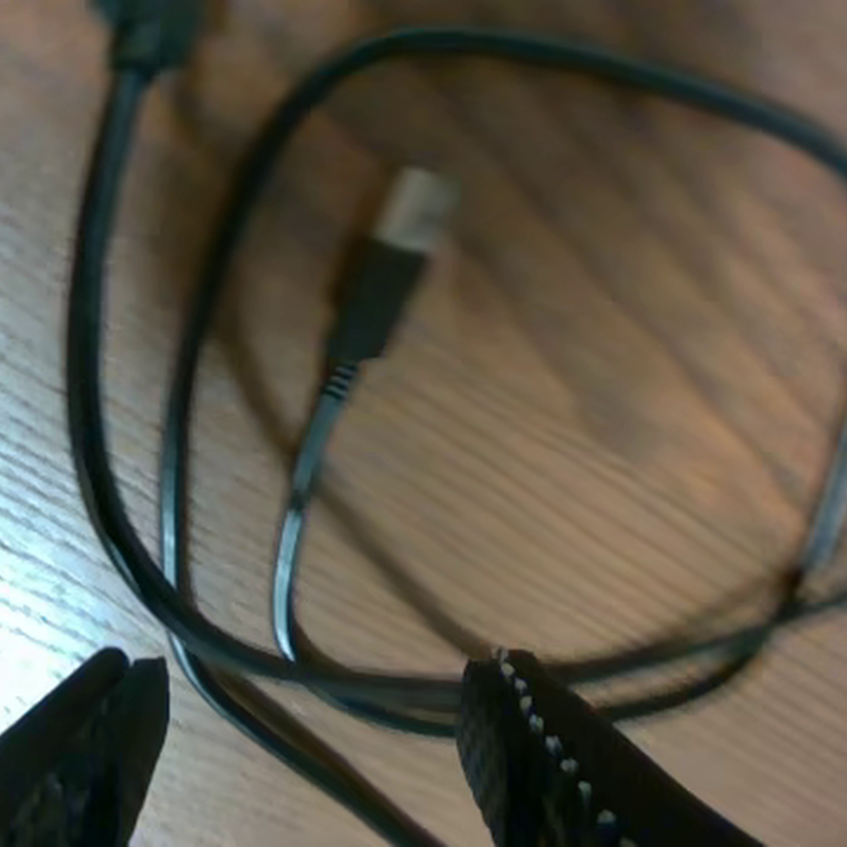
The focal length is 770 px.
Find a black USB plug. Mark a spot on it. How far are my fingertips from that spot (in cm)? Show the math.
Where the fingertips would meet: at (308, 695), depth ≈ 9.5 cm
Black USB plug: at (387, 262), depth ≈ 13.5 cm
Forward = object depth - fingertip depth = 13.5 - 9.5 = 4.0 cm
Right of the fingertips ≈ 1.3 cm
Down from the fingertips ≈ -6.2 cm
Total distance = sqrt(forward^2 + right^2 + down^2) = sqrt(4.0^2 + 1.3^2 + (-6.2)^2) = 7.5 cm
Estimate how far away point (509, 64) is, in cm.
13.4
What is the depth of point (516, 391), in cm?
15.3
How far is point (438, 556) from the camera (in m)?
0.161
